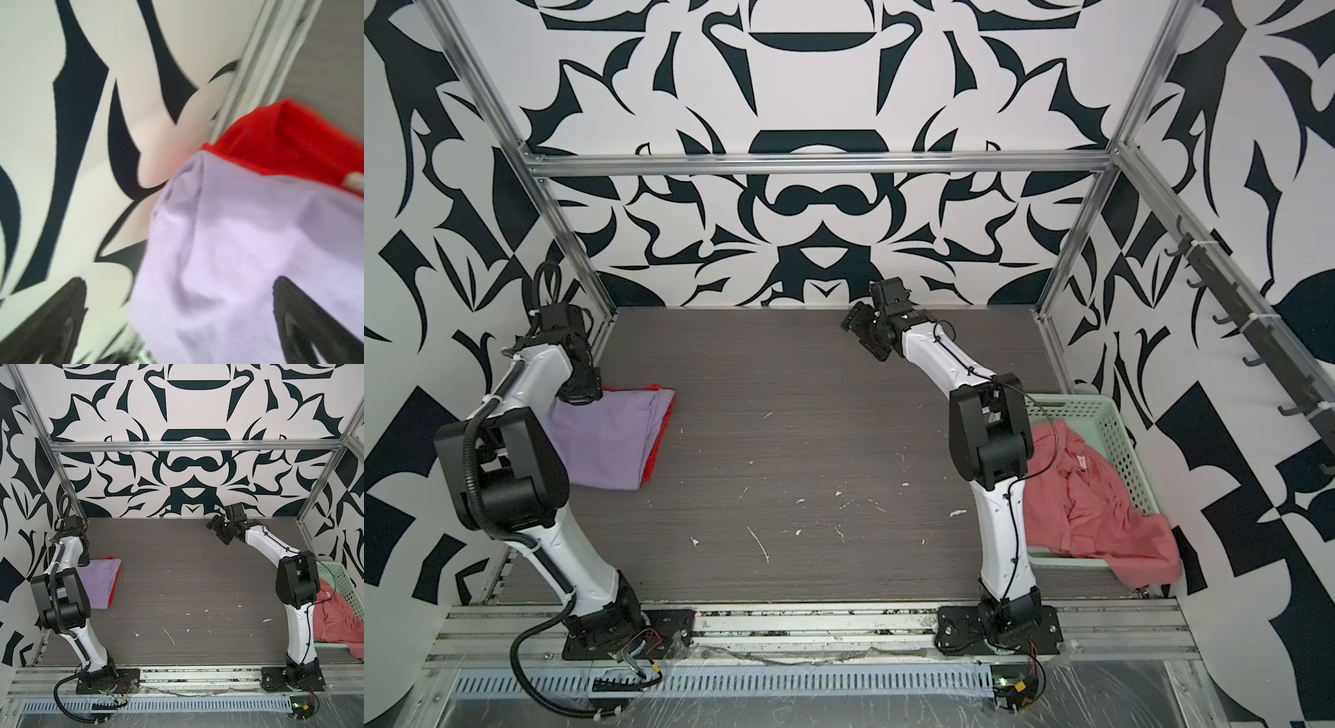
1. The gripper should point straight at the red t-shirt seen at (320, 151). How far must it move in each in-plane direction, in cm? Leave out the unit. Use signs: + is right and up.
(11.7, 3.0)
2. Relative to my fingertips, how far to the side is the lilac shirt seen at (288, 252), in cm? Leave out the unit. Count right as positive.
7.2
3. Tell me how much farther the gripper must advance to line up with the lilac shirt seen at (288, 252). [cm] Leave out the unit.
3.2
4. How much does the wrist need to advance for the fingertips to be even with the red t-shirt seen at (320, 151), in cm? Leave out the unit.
9.0
